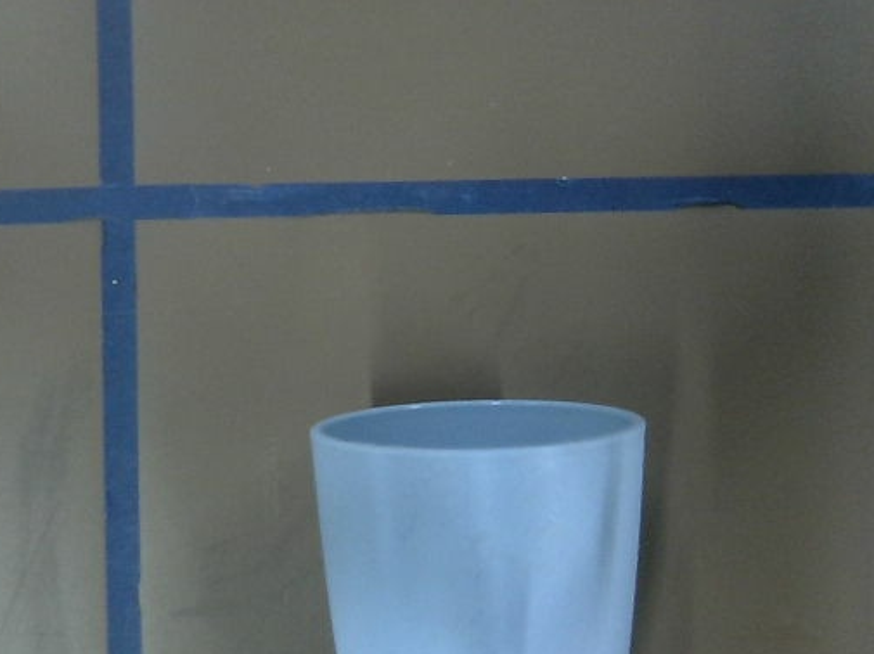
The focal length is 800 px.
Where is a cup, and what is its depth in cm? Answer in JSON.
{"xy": [478, 519], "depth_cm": 16.5}
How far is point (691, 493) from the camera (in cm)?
23.7
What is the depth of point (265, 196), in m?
0.23
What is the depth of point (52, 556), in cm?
23.4
